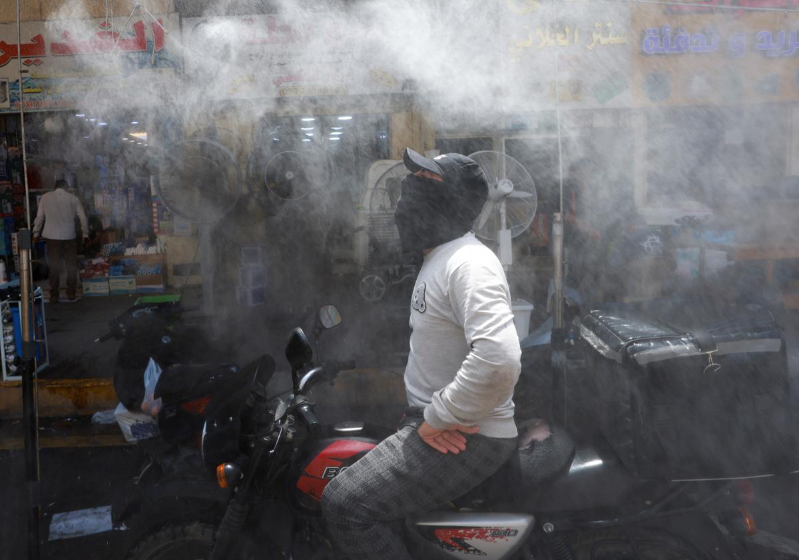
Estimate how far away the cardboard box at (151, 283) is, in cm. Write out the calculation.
Opposite edges: (135, 284), (164, 283)
Actual span ≈ 38.8 cm
Apparent span = √((164 - 135)² + (284 - 283)²) = 29 px
Focal length ≈ 640 px
Depth = focal length × actual span / apparent span = 640 × 38.8 / 29 = 856.3 cm
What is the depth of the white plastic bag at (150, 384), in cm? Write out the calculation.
Opposite edges: (155, 360), (149, 415)
Actual span ≈ 28.0 cm
Apparent span = √((155 - 149)² + (415 - 360)²) = 55 px
Depth = focal length × actual span / apparent span = 640 × 28.0 / 55 = 325.8 cm
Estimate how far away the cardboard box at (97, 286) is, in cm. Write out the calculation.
Opposite edges: (82, 287), (109, 287)
Actual span ≈ 36.5 cm
Apparent span = 109 - 82 = 27 px
Depth = focal length × actual span / apparent span = 640 × 36.5 / 27 = 865.2 cm
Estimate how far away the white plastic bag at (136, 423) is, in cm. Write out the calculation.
Opposite edges: (116, 422), (157, 422)
Actual span ≈ 20.9 cm
Apparent span = 157 - 116 = 41 px
Depth = focal length × actual span / apparent span = 640 × 20.9 / 41 = 326.2 cm
